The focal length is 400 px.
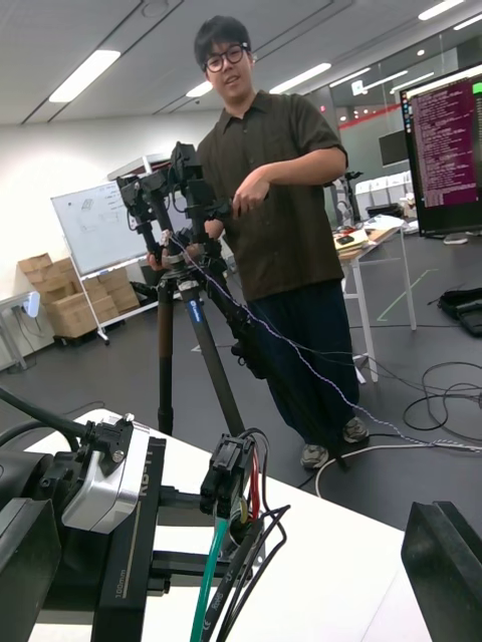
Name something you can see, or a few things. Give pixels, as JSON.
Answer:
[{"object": "plug", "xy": [227, 472]}]

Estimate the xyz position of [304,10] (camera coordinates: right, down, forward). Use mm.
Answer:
(650, -2927, 3657)

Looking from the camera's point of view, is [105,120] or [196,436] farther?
[105,120]

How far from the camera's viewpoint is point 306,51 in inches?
175.38

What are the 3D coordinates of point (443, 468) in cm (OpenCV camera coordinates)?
(73.7, 52.2, 138.7)

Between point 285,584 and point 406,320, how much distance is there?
244.9 centimetres

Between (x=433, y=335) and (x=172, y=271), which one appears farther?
(x=433, y=335)

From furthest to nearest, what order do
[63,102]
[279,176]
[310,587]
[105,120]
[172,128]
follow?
[172,128] > [105,120] > [63,102] > [279,176] > [310,587]

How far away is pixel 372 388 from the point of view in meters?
2.003

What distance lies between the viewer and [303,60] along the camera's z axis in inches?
183.97

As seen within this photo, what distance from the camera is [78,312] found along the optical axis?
4.447m

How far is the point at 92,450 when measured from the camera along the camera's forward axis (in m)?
0.172

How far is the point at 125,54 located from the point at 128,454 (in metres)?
4.434

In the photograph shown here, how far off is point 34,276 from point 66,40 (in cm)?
231.5

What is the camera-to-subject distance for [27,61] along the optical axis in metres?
3.311

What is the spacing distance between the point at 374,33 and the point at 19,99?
12.808 feet

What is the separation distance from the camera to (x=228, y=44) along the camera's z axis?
1.071 meters

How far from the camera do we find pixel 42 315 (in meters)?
4.586
